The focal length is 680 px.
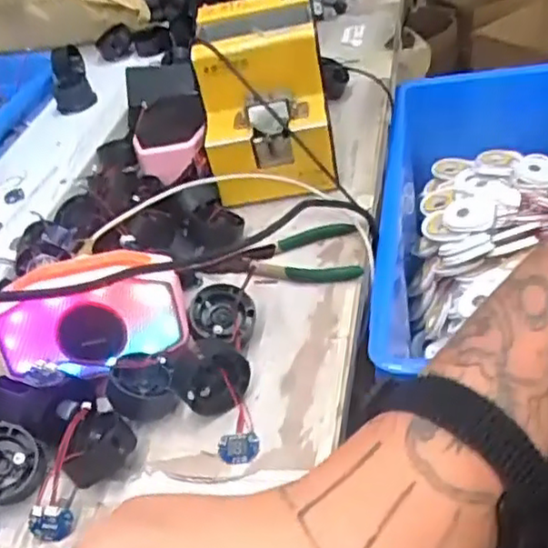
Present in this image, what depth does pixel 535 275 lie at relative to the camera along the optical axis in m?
0.28

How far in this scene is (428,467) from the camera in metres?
0.22

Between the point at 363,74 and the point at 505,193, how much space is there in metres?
0.22

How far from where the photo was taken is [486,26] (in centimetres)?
186.2

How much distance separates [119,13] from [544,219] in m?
0.66

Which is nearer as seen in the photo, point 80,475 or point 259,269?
point 80,475

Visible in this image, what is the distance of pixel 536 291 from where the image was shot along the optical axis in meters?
0.27

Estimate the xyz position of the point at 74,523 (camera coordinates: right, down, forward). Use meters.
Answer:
(-0.137, 0.172, 0.456)

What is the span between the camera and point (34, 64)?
953 mm

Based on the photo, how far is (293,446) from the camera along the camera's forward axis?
0.47m

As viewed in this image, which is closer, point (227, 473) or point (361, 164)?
point (227, 473)

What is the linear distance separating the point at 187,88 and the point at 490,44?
141.8 centimetres

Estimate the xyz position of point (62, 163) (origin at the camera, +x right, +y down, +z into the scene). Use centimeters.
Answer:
(-24.4, -12.7, 79.1)

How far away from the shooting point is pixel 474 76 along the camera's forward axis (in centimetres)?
86.0

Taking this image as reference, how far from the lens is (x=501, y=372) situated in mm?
242

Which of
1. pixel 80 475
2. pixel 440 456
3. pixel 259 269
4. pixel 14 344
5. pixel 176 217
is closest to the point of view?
pixel 440 456

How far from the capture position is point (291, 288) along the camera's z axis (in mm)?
591

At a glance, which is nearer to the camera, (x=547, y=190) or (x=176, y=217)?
(x=176, y=217)

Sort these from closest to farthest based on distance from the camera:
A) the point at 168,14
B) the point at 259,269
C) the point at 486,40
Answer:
1. the point at 259,269
2. the point at 168,14
3. the point at 486,40

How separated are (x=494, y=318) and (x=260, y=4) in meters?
0.57

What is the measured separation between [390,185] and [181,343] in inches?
18.48

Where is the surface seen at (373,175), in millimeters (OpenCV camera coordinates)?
(105, -103, 725)

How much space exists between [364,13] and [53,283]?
707 millimetres
